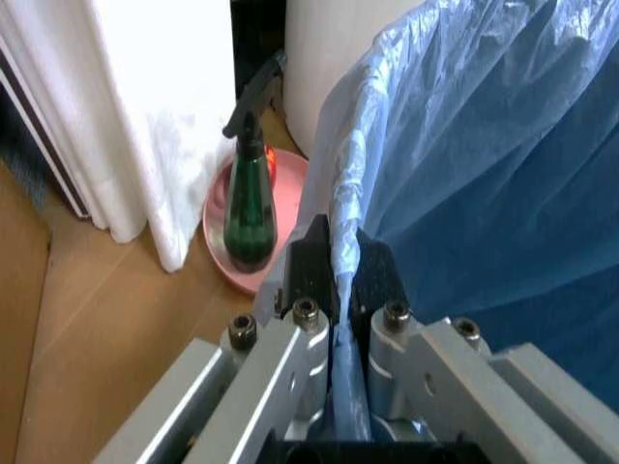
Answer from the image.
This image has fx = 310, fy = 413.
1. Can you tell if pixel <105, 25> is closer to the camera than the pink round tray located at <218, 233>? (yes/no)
Yes.
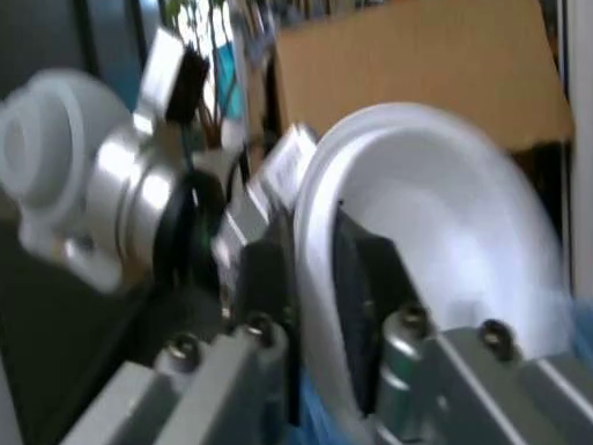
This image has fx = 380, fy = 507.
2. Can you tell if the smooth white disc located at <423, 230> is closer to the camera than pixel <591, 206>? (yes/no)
Yes.
